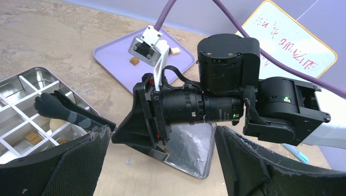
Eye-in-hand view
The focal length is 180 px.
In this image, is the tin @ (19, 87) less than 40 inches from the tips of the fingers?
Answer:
Yes
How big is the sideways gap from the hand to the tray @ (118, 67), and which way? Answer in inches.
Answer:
6.2 inches left
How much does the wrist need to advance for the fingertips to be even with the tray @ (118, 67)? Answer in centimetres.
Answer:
33.0 centimetres
